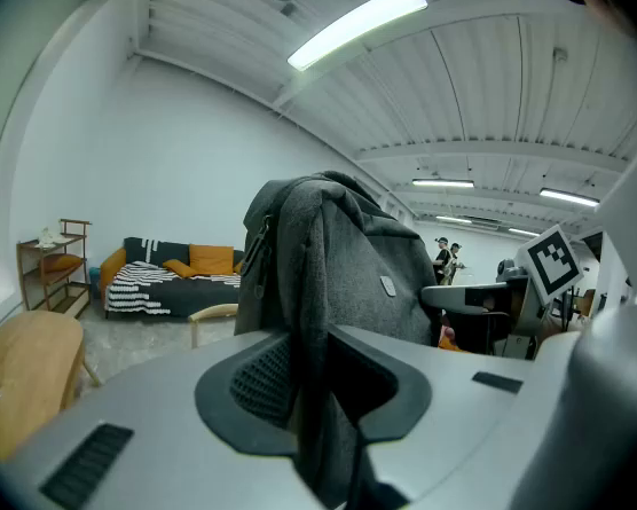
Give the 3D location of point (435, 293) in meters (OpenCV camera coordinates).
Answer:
(0.138, 0.047, 0.182)

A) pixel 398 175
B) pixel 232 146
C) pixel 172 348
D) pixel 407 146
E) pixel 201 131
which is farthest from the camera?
pixel 398 175

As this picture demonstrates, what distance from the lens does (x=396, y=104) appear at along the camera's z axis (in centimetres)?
204.8

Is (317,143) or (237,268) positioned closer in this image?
(237,268)

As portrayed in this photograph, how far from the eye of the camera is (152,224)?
1.771 m

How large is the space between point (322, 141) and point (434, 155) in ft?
7.661

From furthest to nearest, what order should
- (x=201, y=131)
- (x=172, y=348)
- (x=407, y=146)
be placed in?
(x=407, y=146) → (x=201, y=131) → (x=172, y=348)

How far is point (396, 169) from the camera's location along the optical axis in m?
4.062

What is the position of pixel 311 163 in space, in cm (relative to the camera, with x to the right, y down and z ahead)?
(-14.7, -190.8, 331.8)

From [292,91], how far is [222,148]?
1360 mm

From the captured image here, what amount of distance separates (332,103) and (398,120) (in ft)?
3.905

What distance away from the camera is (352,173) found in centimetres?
421.3

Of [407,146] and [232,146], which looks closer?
[232,146]

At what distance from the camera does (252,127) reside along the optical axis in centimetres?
235.5

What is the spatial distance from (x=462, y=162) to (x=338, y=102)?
112.78 inches

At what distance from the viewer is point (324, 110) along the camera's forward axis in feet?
8.404

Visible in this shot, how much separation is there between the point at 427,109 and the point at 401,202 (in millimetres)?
4027

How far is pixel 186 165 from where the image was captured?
188.7 cm

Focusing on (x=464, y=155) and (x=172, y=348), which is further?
(x=464, y=155)

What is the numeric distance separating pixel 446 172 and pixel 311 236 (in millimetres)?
5020

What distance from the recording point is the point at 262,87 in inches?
79.69

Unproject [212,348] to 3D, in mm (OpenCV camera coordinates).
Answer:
(-51, 46, 71)

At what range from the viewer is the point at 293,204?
0.361 feet
